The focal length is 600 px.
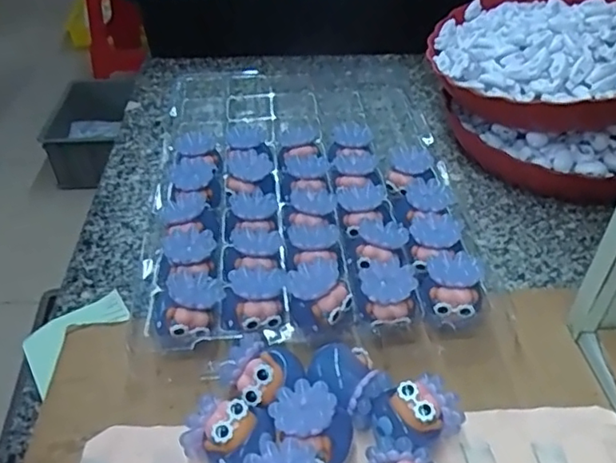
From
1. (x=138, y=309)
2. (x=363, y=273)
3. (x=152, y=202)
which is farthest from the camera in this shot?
(x=152, y=202)

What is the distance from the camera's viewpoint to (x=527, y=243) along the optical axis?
0.501 m

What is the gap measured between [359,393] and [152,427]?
0.131 metres

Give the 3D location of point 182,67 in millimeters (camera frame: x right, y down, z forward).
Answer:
(-153, -199, 718)

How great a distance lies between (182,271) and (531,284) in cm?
26.8

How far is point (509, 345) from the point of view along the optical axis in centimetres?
41.8

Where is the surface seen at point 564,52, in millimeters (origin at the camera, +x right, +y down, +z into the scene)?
(206, -144, 478)

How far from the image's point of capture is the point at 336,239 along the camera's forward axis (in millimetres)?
441

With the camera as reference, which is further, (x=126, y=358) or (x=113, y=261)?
(x=113, y=261)

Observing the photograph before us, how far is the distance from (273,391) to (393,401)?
7.0 centimetres

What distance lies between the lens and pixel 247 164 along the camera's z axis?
498mm

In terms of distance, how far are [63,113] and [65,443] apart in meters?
1.709

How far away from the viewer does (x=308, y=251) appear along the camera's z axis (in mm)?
434

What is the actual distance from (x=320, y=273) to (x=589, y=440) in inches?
7.59

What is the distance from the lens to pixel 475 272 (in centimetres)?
40.8

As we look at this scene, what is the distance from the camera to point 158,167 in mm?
575

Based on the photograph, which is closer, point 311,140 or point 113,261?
point 113,261

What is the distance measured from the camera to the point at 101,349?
1.359ft

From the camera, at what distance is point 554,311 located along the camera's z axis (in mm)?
434

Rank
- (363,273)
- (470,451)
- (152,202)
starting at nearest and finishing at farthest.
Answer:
(470,451) → (363,273) → (152,202)

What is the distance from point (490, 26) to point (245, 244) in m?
0.304

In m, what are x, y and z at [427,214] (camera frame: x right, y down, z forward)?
(0.092, -0.013, 0.463)

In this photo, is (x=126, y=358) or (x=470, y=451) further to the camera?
(x=126, y=358)
